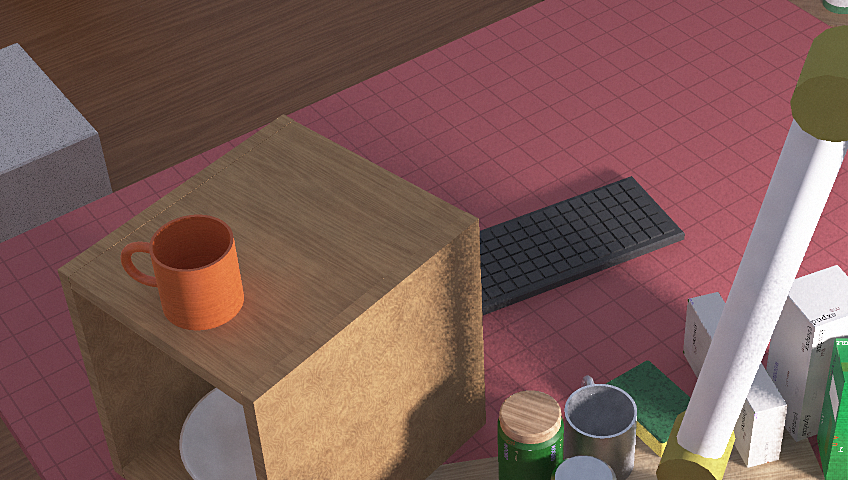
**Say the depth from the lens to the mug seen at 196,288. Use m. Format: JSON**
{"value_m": 1.45}

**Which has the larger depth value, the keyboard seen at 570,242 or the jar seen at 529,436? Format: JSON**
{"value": "keyboard"}

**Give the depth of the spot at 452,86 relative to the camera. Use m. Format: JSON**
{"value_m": 2.27}

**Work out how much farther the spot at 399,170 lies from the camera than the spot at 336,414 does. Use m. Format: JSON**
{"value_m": 0.60}

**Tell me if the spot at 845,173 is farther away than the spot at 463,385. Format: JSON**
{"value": true}

